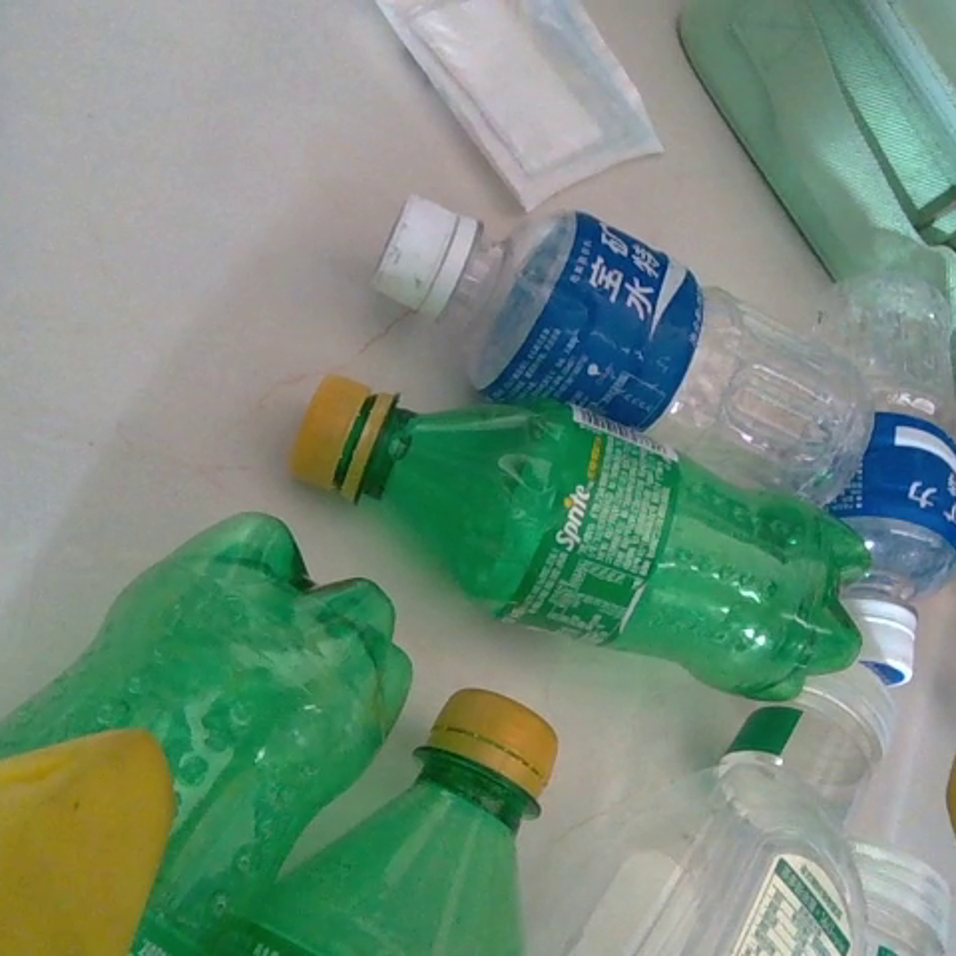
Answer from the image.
Horizontally in the camera view, the space between the green Sprite bottle at (594, 536) and the crushed green bottle at (267, 678) lies on which side of the green Sprite bottle at (594, 536), right or left?
left
Rotating the image by a half turn, which half holds the crushed green bottle at (267, 678), left or right?
right
To focus on the white packet at (524, 70) instead of the crushed green bottle at (267, 678), should a photographer set the lens nearer or farther?
farther
Leaving out the nearer of the green Sprite bottle at (594, 536) and the white packet at (524, 70) to the camera, is the white packet at (524, 70) the one left?
yes
